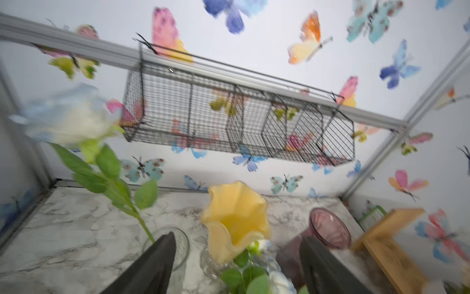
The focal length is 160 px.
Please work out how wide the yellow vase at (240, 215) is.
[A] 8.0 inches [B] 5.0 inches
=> [B] 5.0 inches
